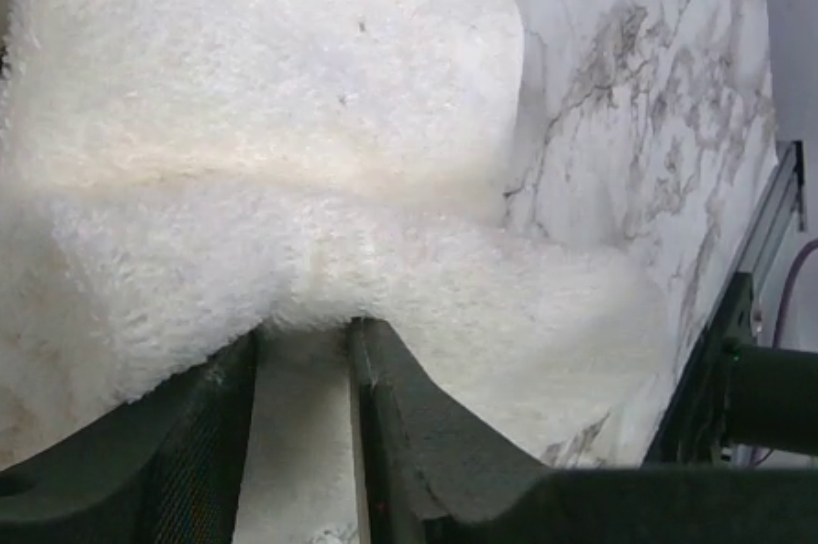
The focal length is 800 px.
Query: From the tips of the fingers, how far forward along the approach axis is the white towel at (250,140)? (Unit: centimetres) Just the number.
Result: 2.7
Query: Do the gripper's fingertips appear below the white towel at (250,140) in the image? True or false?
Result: True.
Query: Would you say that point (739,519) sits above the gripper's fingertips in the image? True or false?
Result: False.
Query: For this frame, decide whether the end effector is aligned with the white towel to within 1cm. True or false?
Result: False.
